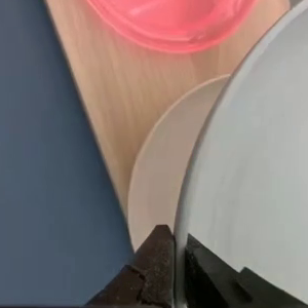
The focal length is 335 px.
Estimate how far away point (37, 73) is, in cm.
27.1
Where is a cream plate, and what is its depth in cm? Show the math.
Location: (162, 168)
Opposite edges: (134, 248), (193, 88)
Span in pixels = √((193 − 134)² + (248 − 88)²) = 171 px
Real span ≈ 13.6 cm
Distance from the camera = focal length × real span ÷ span in pixels = 335 × 13.6 ÷ 171 = 26.6 cm
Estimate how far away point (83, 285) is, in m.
0.31
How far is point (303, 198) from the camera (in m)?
0.14
